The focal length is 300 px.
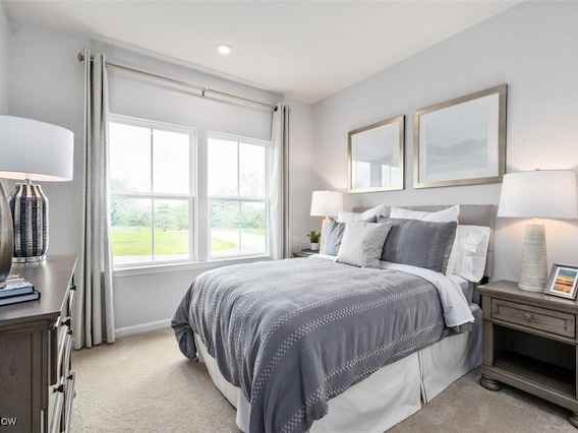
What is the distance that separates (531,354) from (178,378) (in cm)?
264

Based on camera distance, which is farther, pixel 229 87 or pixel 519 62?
pixel 229 87

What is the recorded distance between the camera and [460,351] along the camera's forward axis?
2.21 meters

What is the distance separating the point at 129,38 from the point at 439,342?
3588mm

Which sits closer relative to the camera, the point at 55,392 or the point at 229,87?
the point at 55,392

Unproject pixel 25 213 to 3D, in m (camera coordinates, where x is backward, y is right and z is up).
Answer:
(-1.58, -1.40, 0.01)

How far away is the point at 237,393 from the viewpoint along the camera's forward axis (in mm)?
1758

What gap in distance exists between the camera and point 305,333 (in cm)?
136

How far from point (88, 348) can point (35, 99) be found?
223 cm

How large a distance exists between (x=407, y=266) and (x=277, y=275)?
102cm

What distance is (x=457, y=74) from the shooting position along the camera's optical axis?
8.95ft

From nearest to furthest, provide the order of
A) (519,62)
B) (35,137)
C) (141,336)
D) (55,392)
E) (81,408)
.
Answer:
(55,392), (35,137), (81,408), (519,62), (141,336)

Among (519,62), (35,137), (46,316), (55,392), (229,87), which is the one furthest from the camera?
(229,87)

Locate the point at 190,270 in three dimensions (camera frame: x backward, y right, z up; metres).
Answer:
(-3.37, -1.11, -0.62)

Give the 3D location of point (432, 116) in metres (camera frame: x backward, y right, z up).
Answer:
(-2.89, 1.38, 0.96)

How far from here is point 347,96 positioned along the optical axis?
3841mm

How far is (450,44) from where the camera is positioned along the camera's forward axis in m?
2.77

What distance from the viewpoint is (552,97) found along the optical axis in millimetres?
2171

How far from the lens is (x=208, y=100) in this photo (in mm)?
3465

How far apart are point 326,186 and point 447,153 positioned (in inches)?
67.1

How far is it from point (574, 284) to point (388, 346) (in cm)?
124

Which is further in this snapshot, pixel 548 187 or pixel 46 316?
pixel 548 187

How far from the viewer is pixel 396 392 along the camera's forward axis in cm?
174
